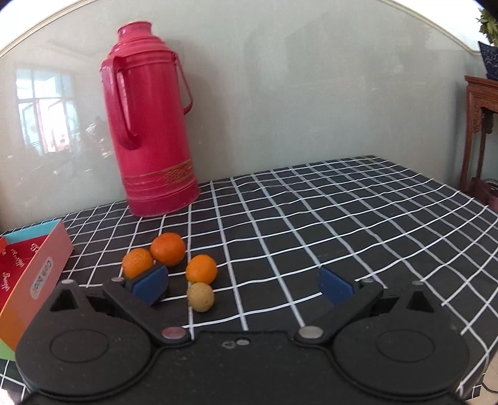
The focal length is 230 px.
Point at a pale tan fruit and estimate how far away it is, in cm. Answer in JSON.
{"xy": [201, 296], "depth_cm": 19.0}
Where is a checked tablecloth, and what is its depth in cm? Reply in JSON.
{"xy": [342, 218], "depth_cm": 31.1}
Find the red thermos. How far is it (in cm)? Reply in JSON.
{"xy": [149, 125], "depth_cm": 33.0}
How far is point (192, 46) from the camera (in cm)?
40.3
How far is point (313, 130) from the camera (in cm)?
53.7
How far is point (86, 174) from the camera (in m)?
0.462
